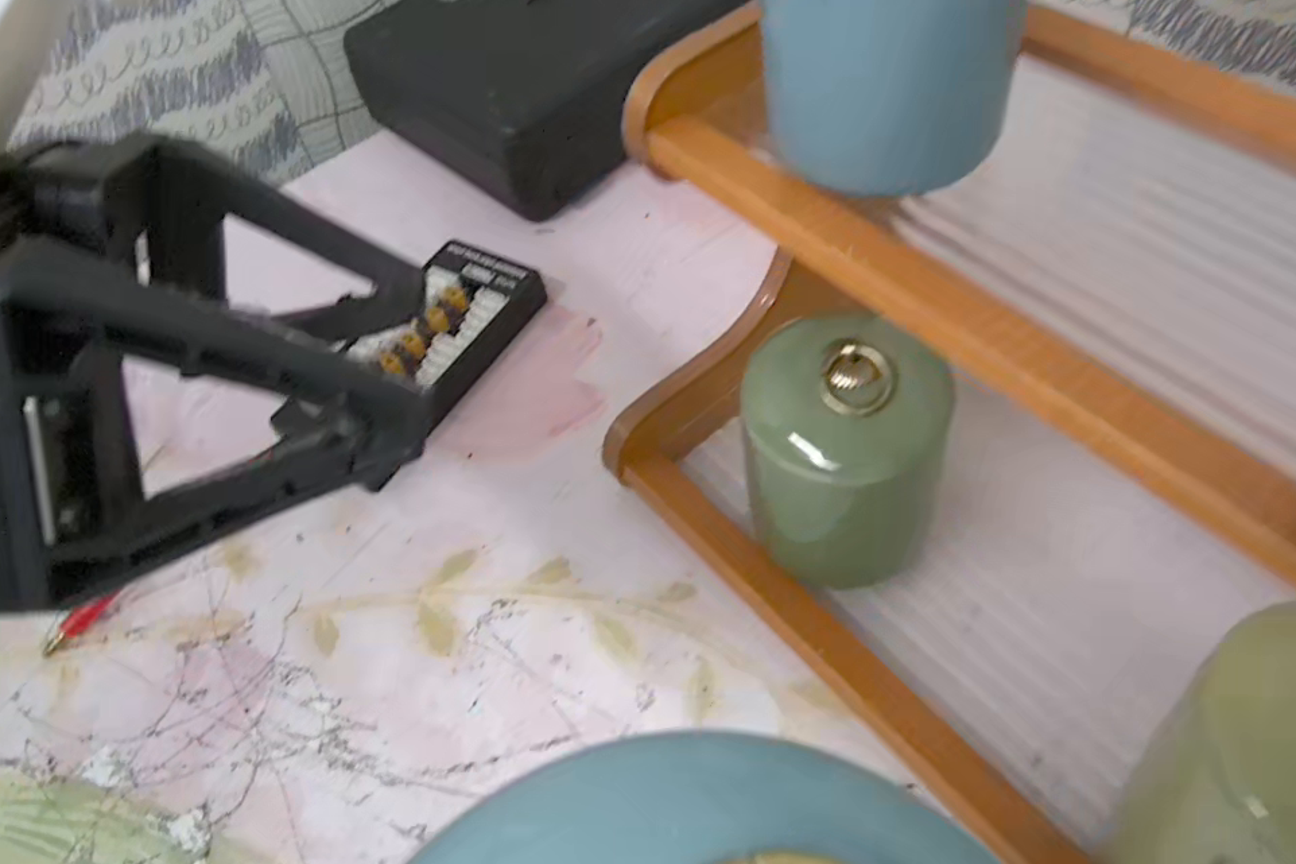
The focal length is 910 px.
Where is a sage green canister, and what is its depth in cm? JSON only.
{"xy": [850, 388], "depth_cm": 30.3}
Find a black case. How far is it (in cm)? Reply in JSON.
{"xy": [500, 74], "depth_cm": 52.6}
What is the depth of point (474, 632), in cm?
38.6
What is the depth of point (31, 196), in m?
0.207
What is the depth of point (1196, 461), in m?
0.207
